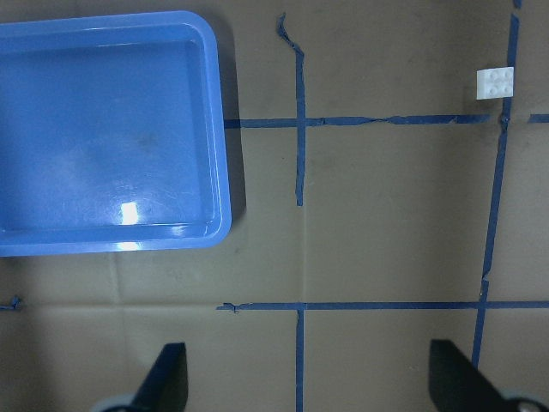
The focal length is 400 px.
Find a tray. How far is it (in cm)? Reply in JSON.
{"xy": [218, 129], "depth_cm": 44.6}
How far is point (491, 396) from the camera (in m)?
0.110
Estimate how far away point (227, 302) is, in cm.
53.2
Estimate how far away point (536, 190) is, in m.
0.482
